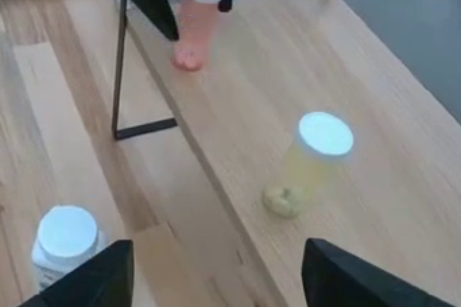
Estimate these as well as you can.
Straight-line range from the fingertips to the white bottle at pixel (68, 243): 202 mm.
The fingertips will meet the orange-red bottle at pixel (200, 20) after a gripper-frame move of 1 mm left, 57 mm up and 200 mm forward.
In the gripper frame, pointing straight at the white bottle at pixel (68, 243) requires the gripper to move down.
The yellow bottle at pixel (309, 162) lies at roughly 213 mm from the camera.
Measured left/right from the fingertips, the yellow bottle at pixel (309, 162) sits 50 mm right.
